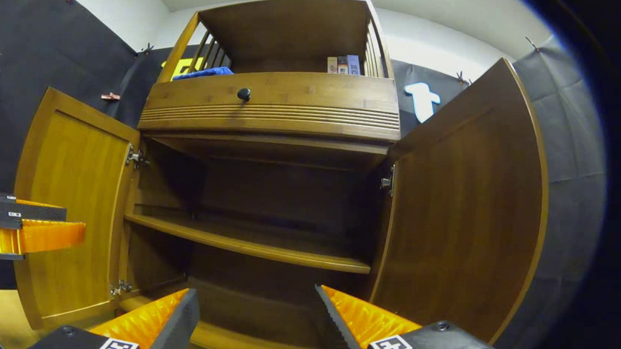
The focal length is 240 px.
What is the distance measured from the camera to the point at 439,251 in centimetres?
20.0

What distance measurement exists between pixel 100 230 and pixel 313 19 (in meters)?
0.93

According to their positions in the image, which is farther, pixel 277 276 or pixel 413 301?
pixel 277 276

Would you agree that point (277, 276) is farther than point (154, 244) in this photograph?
Yes

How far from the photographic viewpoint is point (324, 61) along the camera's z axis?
89.6cm

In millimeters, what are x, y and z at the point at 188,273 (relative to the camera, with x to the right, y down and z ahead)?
(-409, 399, 681)

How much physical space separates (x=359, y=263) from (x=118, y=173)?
1.738ft

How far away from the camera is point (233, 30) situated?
72.2cm

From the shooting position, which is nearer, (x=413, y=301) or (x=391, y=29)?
(x=413, y=301)

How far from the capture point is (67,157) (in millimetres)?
249

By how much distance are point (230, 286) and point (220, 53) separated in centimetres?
106.2

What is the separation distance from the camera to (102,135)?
1.084ft

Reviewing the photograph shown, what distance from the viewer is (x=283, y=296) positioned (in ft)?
2.17

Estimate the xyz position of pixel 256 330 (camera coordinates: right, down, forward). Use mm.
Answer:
(-112, 451, 473)

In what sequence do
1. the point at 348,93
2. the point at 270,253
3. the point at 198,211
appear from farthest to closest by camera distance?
the point at 198,211
the point at 348,93
the point at 270,253

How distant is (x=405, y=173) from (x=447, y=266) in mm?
170

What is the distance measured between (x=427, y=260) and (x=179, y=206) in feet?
2.19

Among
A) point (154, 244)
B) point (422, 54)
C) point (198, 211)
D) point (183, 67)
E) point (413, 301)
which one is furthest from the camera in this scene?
point (422, 54)

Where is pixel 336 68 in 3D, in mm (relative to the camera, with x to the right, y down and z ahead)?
(104, -388, 706)

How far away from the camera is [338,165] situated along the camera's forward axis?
57.7 centimetres

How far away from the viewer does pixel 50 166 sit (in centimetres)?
21.0

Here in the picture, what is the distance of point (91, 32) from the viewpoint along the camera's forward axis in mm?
557

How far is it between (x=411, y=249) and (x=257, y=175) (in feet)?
1.97
